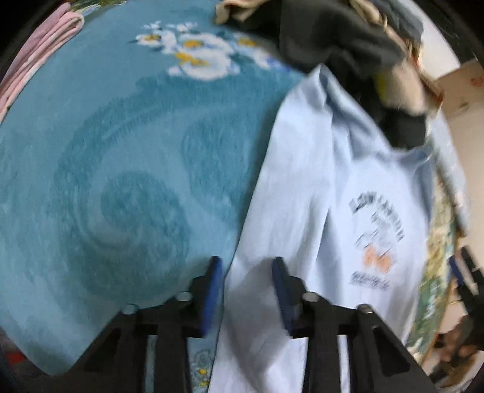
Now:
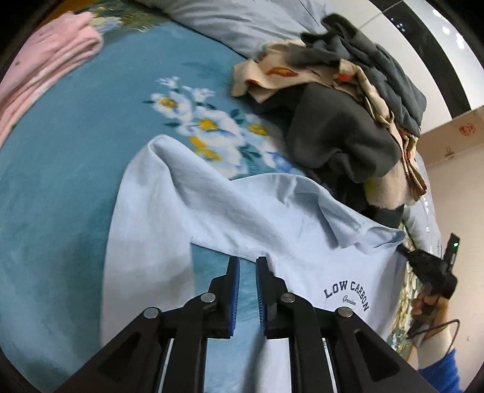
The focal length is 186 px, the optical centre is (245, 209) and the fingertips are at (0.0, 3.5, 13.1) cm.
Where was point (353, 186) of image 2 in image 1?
[365, 88]
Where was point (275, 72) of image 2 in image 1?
out of view
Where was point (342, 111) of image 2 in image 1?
[326, 8]
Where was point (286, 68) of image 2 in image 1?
out of view
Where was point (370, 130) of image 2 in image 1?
[363, 26]
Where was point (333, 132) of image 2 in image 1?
[325, 29]
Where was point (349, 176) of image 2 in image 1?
[354, 72]
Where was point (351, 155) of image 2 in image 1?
[352, 51]
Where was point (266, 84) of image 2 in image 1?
[246, 3]
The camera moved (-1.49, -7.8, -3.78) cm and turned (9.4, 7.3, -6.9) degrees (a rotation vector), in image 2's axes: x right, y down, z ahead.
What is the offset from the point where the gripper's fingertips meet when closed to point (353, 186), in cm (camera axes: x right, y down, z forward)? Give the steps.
Same point in image 1: (365, 88)
Lens distortion: too large to triangulate
Depth by eye ~ 25.5 cm
Right of the camera ~ 17.0 cm
Down from the camera ~ -3.6 cm
Offset = (right, down, depth) - fingertips = (17.0, -3.6, 25.5) - (0.0, 3.5, 13.1) = (17.0, -7.1, 12.4) cm
Between the fingers? no
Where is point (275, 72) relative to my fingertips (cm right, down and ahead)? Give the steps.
Same point in image 1: out of view, so can't triangulate
Depth by eye ~ 21.6 cm
Right of the camera ~ 4.3 cm
Down from the camera ~ -20.1 cm
Offset = (right, down, depth) - fingertips = (4.3, -20.1, 21.6) - (0.0, 3.5, 13.1) = (4.3, -23.6, 8.5) cm
Between the fingers? no
